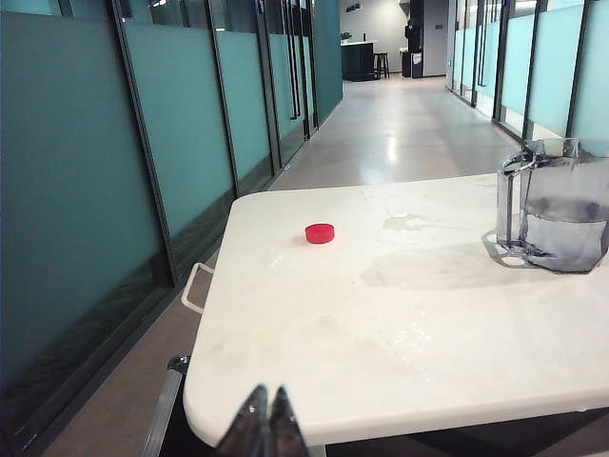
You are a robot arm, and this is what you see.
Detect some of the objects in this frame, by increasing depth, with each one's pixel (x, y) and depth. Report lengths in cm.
clear glass pitcher: [553, 196]; 35.7 cm
red bottle cap: [322, 232]; 47.8 cm

